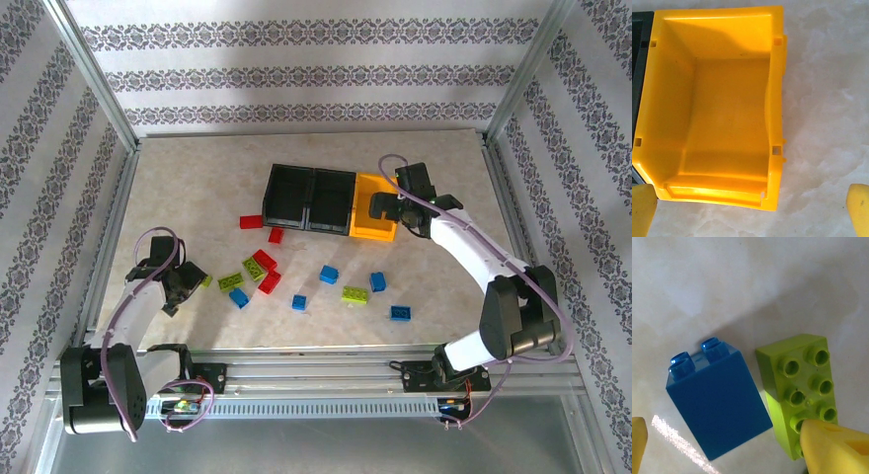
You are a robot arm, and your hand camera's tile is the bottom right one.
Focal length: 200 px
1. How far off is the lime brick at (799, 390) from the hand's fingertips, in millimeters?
The distance from the fingertips to the lime brick at (799, 390) is 42 millimeters.
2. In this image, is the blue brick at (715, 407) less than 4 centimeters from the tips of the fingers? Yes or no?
Yes
